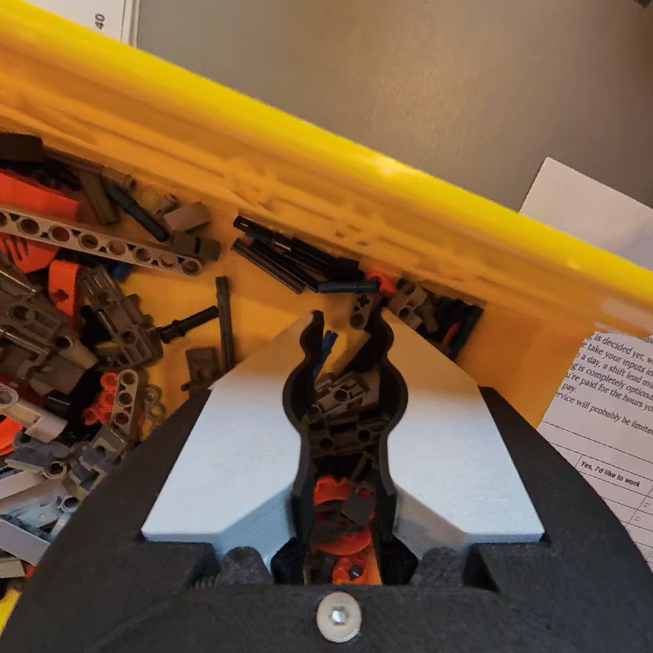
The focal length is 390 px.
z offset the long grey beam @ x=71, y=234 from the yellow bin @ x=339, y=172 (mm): 79
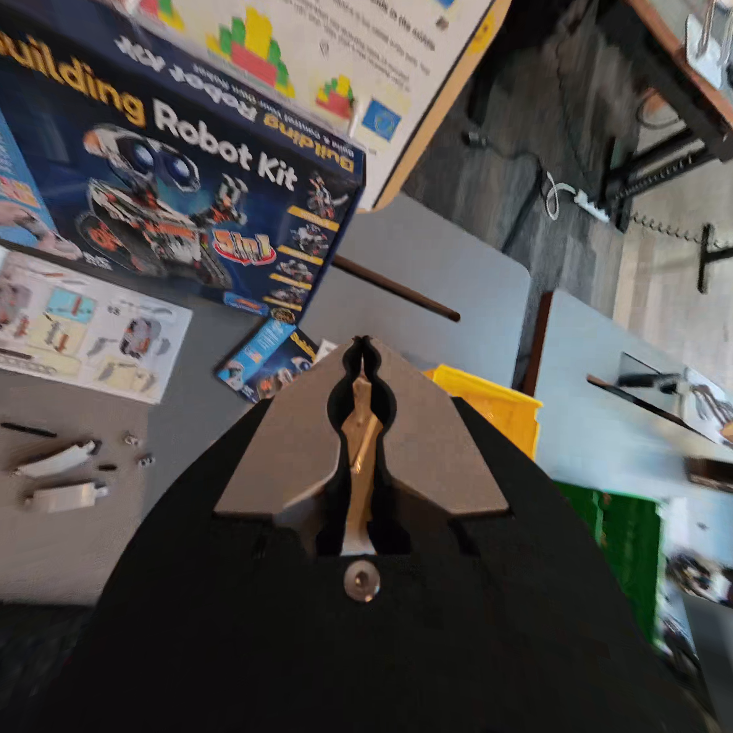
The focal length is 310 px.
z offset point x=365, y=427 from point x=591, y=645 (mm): 451
